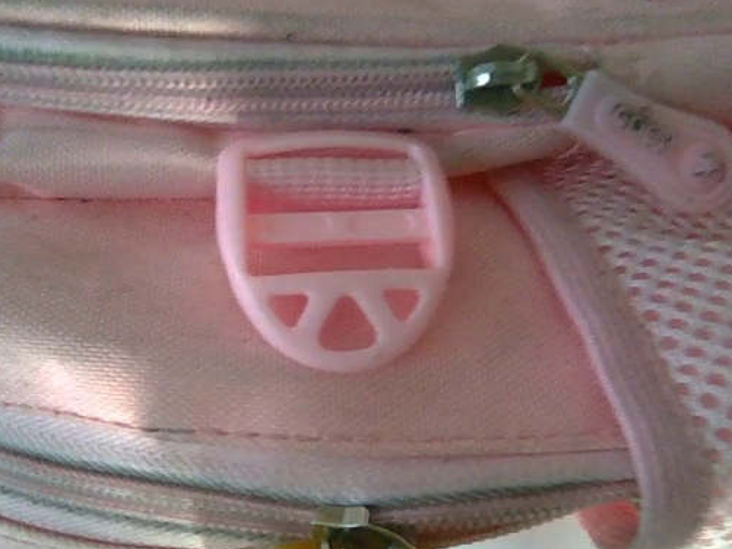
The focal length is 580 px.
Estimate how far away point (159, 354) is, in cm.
7.5
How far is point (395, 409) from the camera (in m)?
0.07
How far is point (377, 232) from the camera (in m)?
0.08
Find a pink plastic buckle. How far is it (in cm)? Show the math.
Location: (431, 235)
Opposite edges: (334, 133), (334, 371)
Apparent size = 371 − 133 = 238 px
Real size ≈ 3.2 cm
Distance from the camera = focal length × real size / apparent size = 580 × 3.2 / 238 = 7.8 cm
